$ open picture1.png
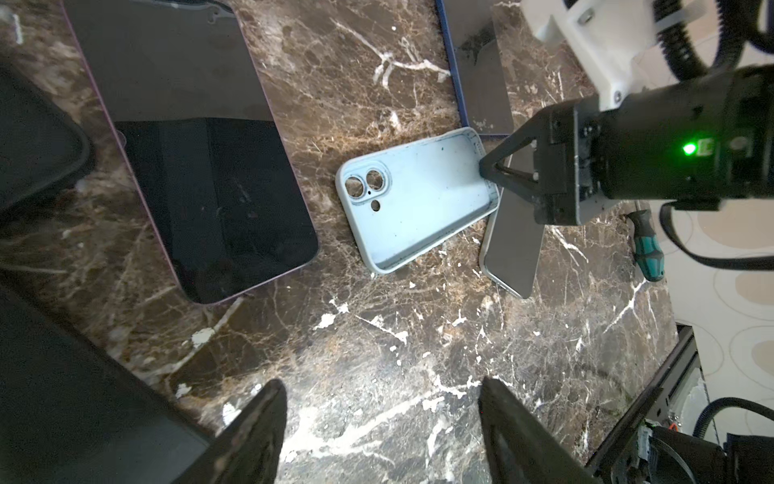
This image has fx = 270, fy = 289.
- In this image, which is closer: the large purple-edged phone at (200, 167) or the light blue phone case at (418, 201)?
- The large purple-edged phone
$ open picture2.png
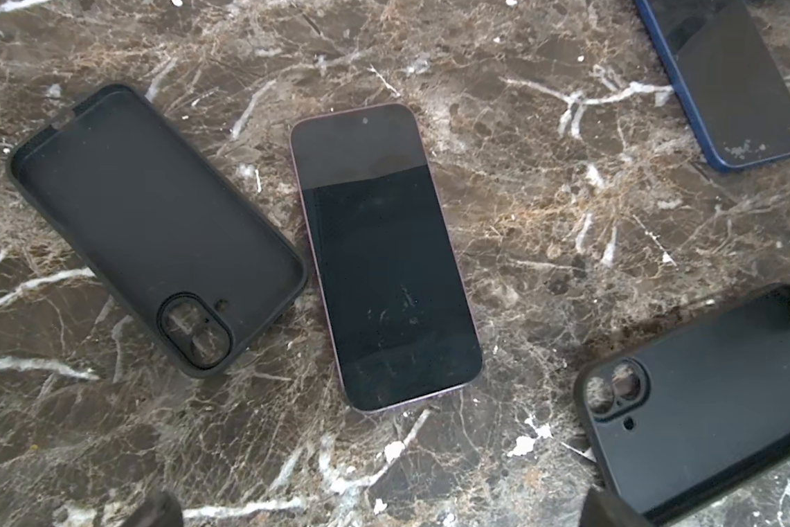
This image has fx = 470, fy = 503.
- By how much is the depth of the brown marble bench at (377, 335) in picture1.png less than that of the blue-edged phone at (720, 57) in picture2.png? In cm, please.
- 11.6 centimeters
